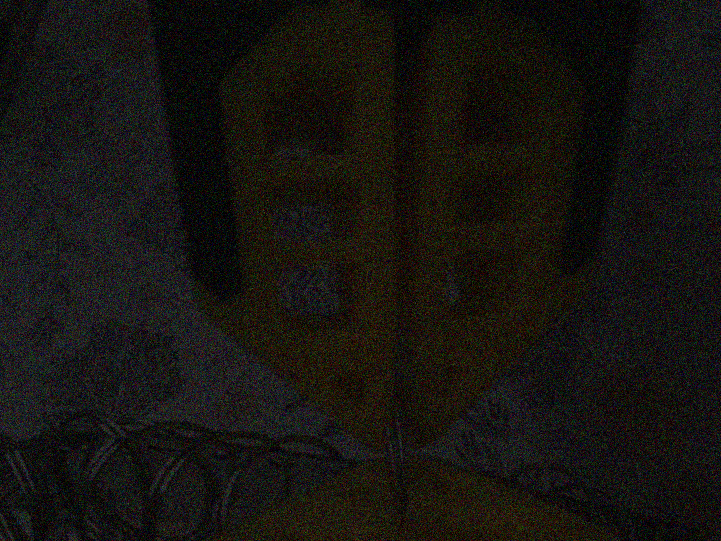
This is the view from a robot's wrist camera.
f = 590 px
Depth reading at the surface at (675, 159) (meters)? 0.335 metres
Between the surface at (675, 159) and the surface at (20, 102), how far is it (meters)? 0.415 metres
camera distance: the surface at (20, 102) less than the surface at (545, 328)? no
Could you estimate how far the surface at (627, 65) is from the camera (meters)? 0.073 metres
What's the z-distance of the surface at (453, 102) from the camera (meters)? 0.072 metres
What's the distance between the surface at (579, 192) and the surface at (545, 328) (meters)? 0.021 metres
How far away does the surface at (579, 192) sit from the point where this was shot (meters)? 0.078 metres
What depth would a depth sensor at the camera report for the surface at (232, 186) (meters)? 0.071 metres
